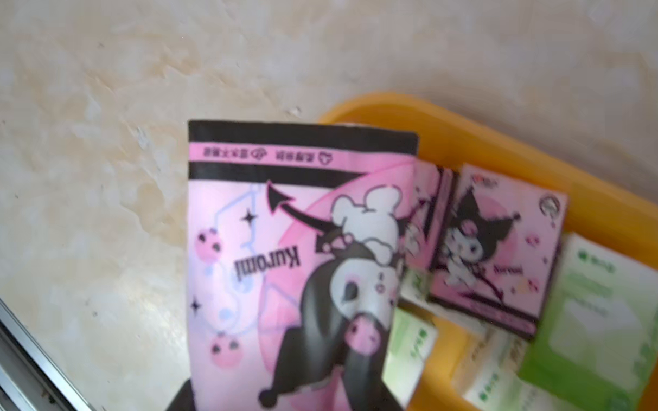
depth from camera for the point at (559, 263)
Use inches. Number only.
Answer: 8.3
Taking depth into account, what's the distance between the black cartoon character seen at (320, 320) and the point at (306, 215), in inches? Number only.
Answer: 0.8
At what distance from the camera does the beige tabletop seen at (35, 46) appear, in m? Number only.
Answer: 0.273
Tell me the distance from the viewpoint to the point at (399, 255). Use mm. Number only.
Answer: 77
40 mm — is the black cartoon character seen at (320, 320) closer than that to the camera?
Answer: no
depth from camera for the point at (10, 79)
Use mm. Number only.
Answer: 268
